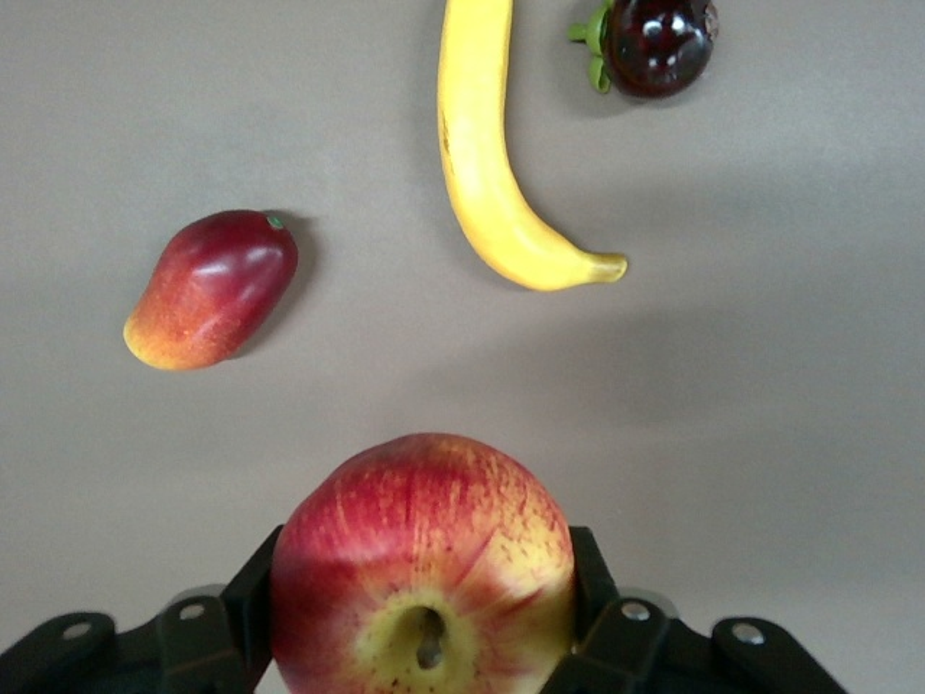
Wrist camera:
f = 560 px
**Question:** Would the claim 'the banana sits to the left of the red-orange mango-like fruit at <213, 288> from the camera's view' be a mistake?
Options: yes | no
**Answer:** yes

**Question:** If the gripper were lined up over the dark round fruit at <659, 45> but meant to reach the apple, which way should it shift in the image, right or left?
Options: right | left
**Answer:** left

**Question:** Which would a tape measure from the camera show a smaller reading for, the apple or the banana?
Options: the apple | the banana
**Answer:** the apple

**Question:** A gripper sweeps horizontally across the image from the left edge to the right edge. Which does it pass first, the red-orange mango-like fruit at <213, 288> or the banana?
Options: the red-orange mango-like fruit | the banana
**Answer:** the red-orange mango-like fruit

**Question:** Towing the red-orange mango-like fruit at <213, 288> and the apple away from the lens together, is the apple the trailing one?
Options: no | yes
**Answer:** yes

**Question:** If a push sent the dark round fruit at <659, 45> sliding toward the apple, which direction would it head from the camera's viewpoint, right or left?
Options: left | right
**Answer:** left

